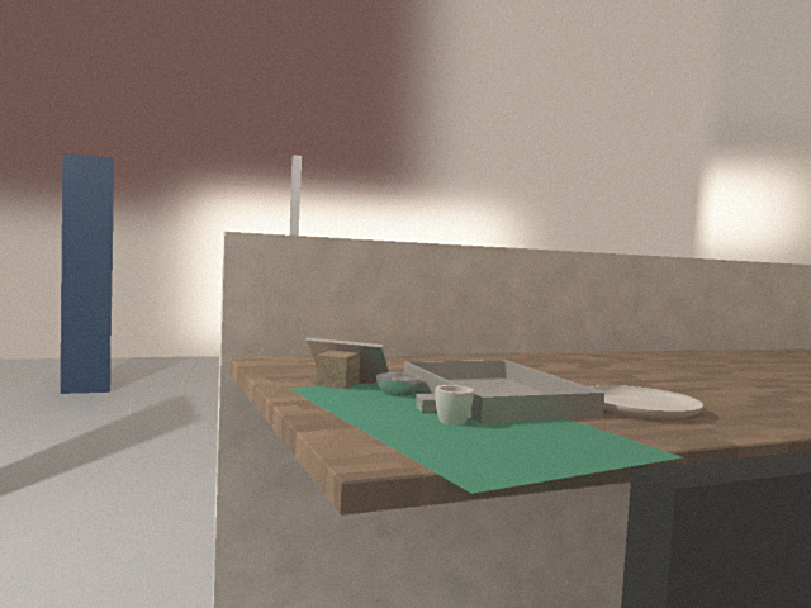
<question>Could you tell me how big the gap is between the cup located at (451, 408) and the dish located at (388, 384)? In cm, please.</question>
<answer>10.6 cm</answer>
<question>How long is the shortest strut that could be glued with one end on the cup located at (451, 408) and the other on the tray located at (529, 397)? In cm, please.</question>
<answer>0.8 cm</answer>
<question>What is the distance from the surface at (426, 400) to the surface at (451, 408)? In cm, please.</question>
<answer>6.2 cm</answer>
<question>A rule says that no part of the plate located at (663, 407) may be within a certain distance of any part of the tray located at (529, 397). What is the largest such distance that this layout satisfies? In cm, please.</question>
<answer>0.5 cm</answer>
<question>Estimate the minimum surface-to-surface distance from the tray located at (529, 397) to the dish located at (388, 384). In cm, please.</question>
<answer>0.8 cm</answer>
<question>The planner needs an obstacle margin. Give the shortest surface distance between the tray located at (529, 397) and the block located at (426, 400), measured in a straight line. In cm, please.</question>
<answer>1.6 cm</answer>
